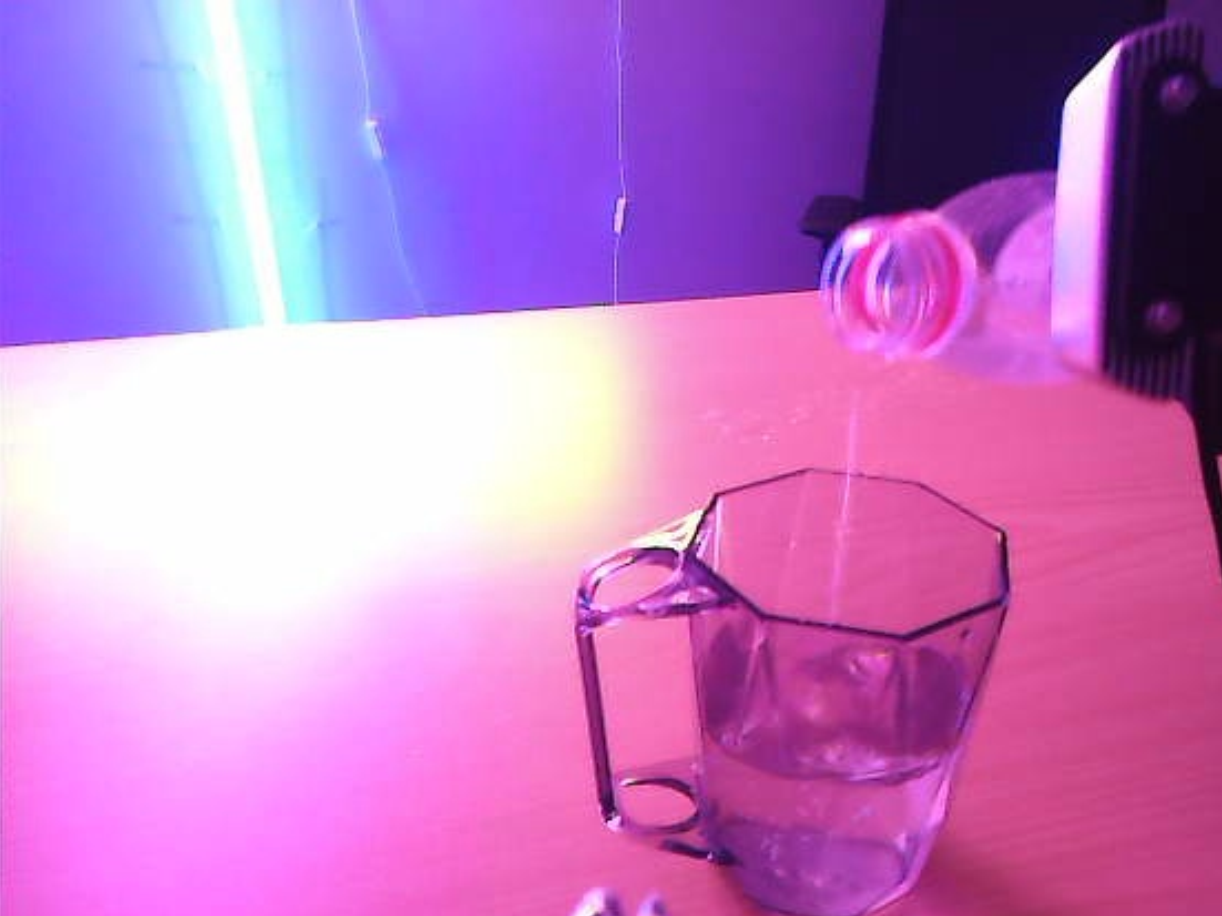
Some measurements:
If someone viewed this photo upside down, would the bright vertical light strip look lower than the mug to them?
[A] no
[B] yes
B
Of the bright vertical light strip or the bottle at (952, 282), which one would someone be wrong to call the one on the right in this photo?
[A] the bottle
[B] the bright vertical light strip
B
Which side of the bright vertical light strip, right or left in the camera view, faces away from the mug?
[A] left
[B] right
A
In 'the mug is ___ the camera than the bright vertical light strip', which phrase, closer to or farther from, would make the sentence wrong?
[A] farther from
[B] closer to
A
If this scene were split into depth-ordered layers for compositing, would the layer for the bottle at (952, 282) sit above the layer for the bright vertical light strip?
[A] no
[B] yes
B
